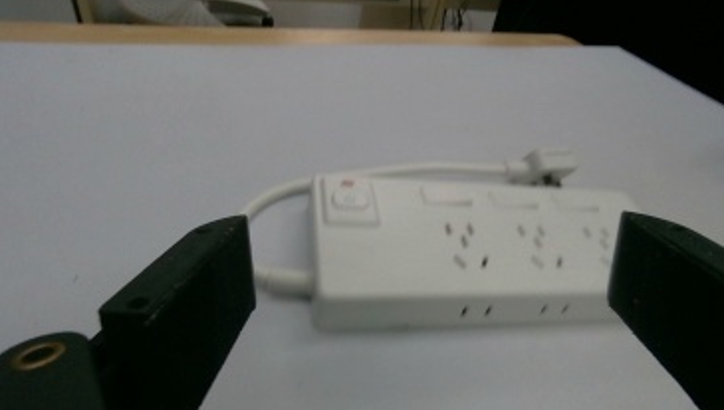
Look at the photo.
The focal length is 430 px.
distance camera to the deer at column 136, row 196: no deer visible
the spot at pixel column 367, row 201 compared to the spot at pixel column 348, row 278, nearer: the spot at pixel column 348, row 278
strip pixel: column 461, row 248
